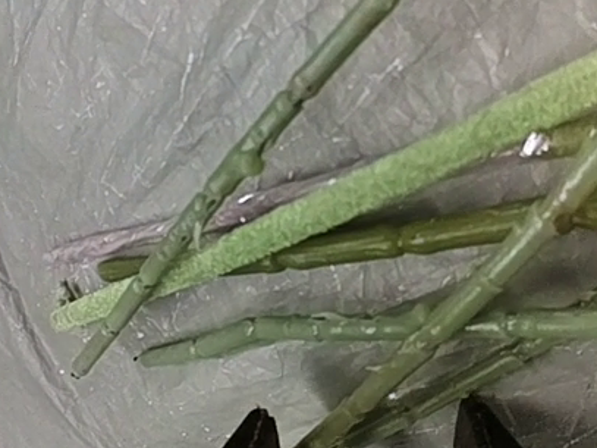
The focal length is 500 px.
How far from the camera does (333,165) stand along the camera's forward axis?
3.57 inches

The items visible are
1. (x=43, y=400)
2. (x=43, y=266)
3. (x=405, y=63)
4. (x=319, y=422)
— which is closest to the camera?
(x=405, y=63)

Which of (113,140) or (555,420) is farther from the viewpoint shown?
(113,140)

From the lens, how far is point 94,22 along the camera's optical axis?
0.110 metres

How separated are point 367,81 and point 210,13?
1.45 inches

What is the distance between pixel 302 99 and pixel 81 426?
14.7cm

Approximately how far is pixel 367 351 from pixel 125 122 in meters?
0.076

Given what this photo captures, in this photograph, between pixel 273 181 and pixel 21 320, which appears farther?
pixel 21 320

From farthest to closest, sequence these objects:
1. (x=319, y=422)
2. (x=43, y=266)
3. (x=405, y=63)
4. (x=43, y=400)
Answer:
(x=43, y=400), (x=43, y=266), (x=319, y=422), (x=405, y=63)

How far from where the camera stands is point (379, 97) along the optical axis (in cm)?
8.3

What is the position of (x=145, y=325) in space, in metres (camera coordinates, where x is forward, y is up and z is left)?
(0.131, -0.028, 0.042)

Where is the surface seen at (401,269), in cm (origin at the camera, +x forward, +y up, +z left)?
(9.0, -0.8, -1.9)

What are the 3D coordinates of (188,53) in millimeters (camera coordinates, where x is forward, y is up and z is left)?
(100, 35, 24)

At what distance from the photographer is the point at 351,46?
84 mm

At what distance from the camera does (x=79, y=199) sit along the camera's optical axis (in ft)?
0.431

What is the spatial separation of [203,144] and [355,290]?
0.144 feet

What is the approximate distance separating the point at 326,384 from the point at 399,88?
2.51 inches

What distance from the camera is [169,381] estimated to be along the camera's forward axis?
13.2 centimetres

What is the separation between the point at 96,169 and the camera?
125mm

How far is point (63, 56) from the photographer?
0.119m

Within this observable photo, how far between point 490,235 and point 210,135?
0.060 meters

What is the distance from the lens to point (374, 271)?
92 mm

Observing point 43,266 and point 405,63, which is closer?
point 405,63
